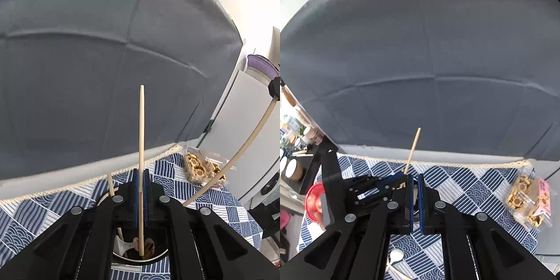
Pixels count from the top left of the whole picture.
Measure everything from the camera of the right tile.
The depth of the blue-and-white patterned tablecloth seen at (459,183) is 43.9 centimeters.
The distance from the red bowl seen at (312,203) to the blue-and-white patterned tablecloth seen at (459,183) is 58.8 centimeters.
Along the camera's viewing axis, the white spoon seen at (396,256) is 30.5 centimeters out.
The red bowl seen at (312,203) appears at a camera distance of 38.2 centimeters.
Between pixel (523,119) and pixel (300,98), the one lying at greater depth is pixel (300,98).
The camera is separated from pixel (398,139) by 49.6 centimeters.
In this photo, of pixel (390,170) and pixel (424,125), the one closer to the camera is pixel (424,125).
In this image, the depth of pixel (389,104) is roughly 35.6 centimeters.
